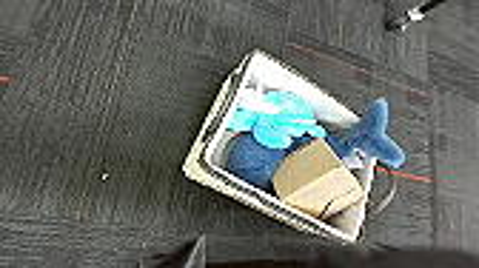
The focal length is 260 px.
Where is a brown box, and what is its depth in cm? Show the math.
Position in the image: (317, 186)
Endpoints: (289, 201), (341, 166)
Apparent size = √((341 − 289)² + (201 − 166)²) = 63 px
Actual size ≈ 12.0 cm
Distance = focal length × actual size ÷ apparent size = 260 × 12.0 ÷ 63 = 49.5 cm
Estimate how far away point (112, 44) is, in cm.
59.6
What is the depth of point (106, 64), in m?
0.584
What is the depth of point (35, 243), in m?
0.487
